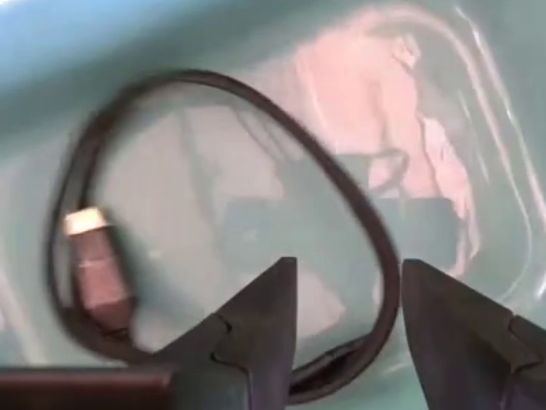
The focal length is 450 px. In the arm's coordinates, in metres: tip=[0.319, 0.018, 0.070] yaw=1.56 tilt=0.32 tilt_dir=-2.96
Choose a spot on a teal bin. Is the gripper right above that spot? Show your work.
Teal bin: pixel (494, 64)
Where the gripper would land: (349, 238)
Error right in the image ≈ 0.056 m
Error up in the image ≈ 0.070 m
Image right, in the arm's axes = (cos(yaw), sin(yaw)) = (cos(1.56), sin(1.56)) = (0.011, 1.000)
Image up, in the arm's axes = (-sin(yaw), cos(yaw)) = (-1.000, 0.011)
Move = error right * image right + error up * image up = 0.056 * (0.011, 1.000) + 0.070 * (-1.000, 0.011) = (-0.069, 0.057) m
Goal = tip + move = (0.319, 0.018) + (-0.069, 0.057) = (0.250, 0.075) m
Distance to move = sqrt((-0.069)^2 + 0.057^2) = 0.089 m
Lined up (within 0.02 m)? 0.089 >= 0.02, so no
